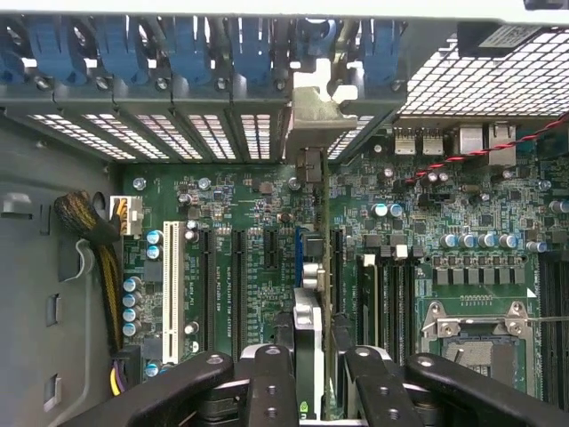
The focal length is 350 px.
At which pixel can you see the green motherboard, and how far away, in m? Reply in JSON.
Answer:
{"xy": [258, 191], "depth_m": 0.230}

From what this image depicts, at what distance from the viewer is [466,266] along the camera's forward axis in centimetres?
23.2

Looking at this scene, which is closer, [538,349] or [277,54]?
[277,54]

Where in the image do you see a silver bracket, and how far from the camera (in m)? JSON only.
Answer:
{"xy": [312, 111], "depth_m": 0.124}

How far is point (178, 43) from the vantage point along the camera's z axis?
10.6 centimetres

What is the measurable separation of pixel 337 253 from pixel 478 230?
0.325 ft

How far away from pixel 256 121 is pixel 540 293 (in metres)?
0.224

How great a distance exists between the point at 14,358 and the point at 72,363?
0.139 ft

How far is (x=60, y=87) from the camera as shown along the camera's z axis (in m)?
0.118

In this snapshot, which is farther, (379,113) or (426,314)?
(426,314)

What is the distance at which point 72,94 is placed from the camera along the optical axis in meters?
0.119

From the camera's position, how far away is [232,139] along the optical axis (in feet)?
0.559

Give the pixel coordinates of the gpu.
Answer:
(308,342)

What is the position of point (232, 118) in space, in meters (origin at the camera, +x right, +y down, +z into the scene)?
(-0.020, -0.039, 0.139)

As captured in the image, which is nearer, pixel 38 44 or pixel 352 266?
pixel 38 44

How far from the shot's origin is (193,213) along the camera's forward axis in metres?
0.226

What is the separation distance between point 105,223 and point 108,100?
0.068 metres

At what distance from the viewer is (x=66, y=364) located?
17.5 cm

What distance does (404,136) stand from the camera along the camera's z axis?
0.219 m

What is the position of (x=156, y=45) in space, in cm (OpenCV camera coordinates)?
(-4.3, -5.7, 11.6)
